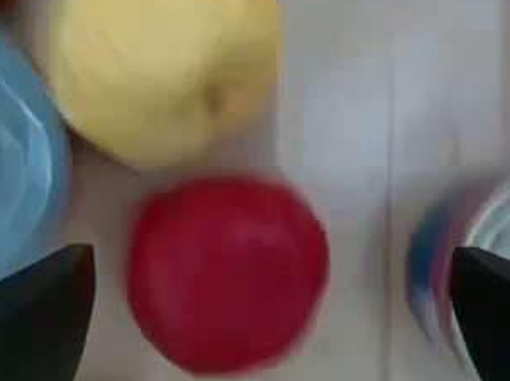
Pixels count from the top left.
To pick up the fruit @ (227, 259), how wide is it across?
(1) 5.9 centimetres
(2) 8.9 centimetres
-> (1)
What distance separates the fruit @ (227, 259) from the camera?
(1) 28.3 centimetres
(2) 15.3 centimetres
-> (2)
